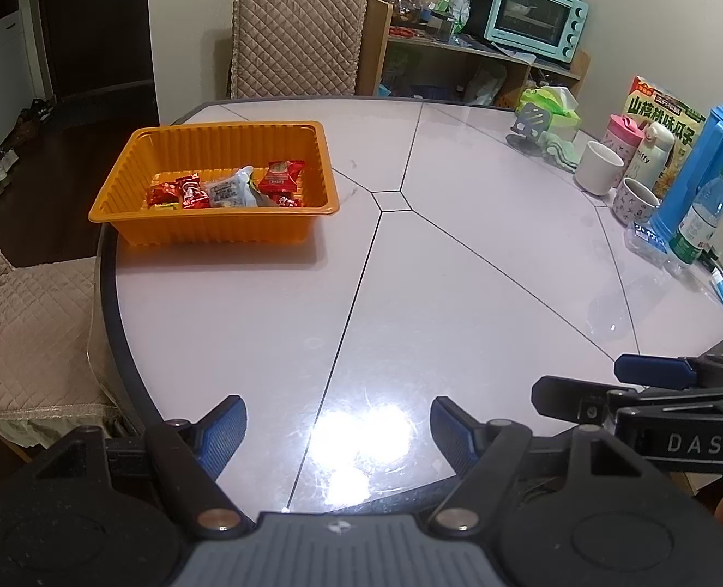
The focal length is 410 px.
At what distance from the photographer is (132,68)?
2.297 m

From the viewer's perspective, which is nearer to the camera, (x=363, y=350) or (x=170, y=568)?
(x=170, y=568)

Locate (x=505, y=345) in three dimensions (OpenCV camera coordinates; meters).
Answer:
(0.158, 0.056, 0.424)

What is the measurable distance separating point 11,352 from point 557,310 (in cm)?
100.4

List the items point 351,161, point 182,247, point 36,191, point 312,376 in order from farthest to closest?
1. point 36,191
2. point 351,161
3. point 182,247
4. point 312,376

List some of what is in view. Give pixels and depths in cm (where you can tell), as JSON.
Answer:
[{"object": "water bottle", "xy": [698, 227]}, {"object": "snack box", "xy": [666, 118]}, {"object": "toaster oven", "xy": [540, 14], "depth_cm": 119.9}, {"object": "orange tray", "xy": [218, 137], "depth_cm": 52.1}, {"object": "blue flask", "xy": [715, 167]}, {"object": "round white table", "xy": [458, 287], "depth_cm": 47.0}]

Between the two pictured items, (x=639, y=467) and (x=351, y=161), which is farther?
(x=351, y=161)

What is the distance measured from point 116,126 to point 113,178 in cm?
219.7

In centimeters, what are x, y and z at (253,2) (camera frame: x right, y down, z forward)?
(-32.4, -92.7, 101.2)

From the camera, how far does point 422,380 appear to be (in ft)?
1.245

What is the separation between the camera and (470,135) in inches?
29.93

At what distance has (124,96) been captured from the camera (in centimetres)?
228.2

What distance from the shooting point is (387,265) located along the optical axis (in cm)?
47.3

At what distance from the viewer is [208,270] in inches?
16.82

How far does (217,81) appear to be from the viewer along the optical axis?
4.556 ft

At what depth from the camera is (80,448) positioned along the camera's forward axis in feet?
0.239

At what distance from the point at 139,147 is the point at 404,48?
1.393m

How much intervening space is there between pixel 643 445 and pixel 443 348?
0.993 feet
